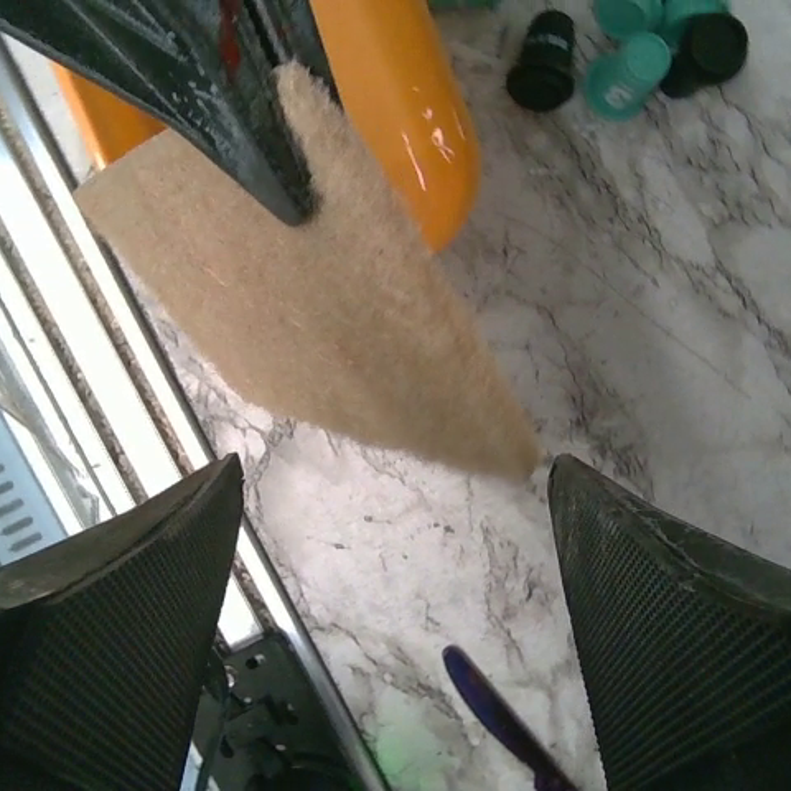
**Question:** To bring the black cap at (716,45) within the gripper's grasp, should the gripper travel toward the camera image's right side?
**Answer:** yes

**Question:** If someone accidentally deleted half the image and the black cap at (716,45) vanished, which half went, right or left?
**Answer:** right

